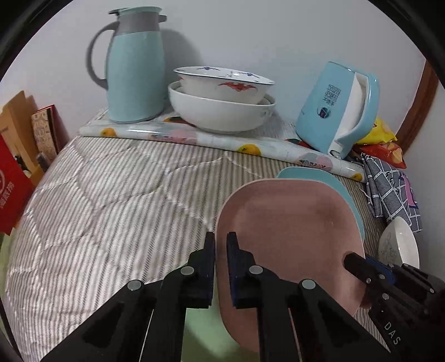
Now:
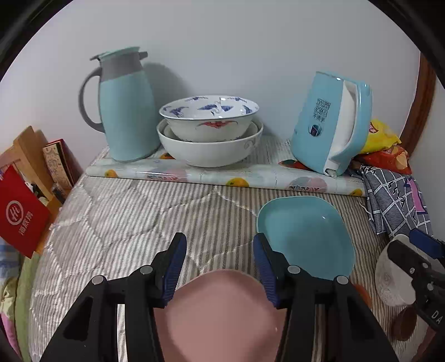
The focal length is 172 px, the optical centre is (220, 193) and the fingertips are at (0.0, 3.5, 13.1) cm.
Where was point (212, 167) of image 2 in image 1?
[223, 132]
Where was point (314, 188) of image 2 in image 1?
[321, 165]
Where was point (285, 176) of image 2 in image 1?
[295, 150]
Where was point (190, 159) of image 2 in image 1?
[204, 119]
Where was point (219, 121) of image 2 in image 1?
[241, 84]
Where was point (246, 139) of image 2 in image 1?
[264, 106]
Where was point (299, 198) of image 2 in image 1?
[311, 170]
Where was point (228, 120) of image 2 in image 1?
[250, 85]
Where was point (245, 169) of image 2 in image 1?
[256, 138]
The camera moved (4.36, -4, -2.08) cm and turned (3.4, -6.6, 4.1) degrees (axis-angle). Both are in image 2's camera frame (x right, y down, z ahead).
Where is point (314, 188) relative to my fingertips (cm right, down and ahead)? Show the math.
In image 1: (321, 165)
Lens distortion: too large to triangulate
Depth by eye ≈ 26.9 cm
Right of the camera ≈ 16.7 cm
Down from the camera ≈ -1.0 cm
From the fingertips = (right, down, depth) - fingertips = (16.7, -1.0, 26.9) - (0.0, 3.5, 13.1) = (16.7, -4.5, 13.8) cm
Between the fingers? no
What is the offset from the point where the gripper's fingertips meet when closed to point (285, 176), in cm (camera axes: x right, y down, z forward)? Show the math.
In image 1: (295, 150)
Lens distortion: too large to triangulate
Depth by eye ≈ 27.3 cm
Right of the camera ≈ 11.0 cm
Down from the camera ≈ -2.9 cm
From the fingertips = (right, down, depth) - fingertips = (11.0, -2.9, 27.3) - (0.0, 3.5, 13.1) = (11.0, -6.4, 14.2) cm
Between the fingers? no
